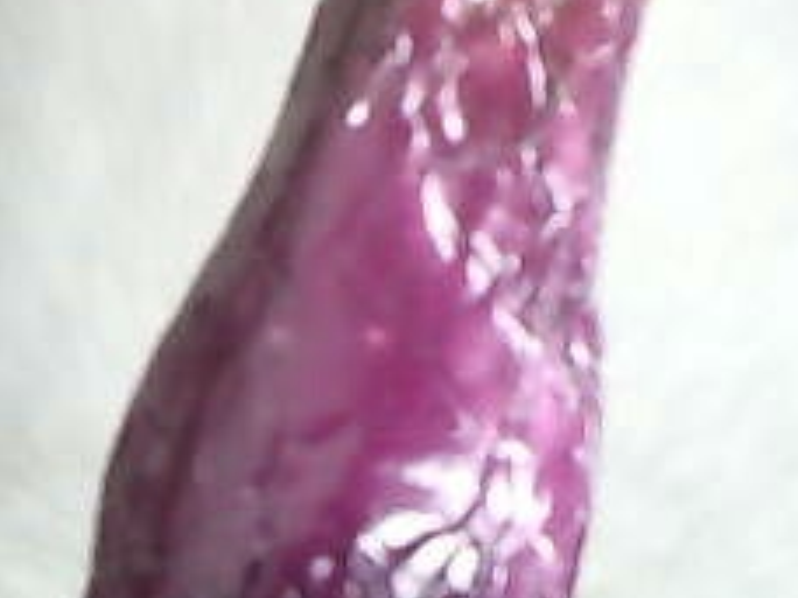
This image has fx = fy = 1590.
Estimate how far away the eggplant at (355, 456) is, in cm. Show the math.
Real size ~ 3.1 cm
Edge pixels: (128, 410), (588, 504)
Apparent size = sqrt((588 - 128)**2 + (504 - 410)**2) = 470 px
Distance from the camera = focal length * real size / apparent size = 1590 * 3.1 / 470 = 10.5 cm
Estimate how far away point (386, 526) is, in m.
0.097
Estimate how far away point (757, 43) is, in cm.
28.3
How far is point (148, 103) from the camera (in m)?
0.260
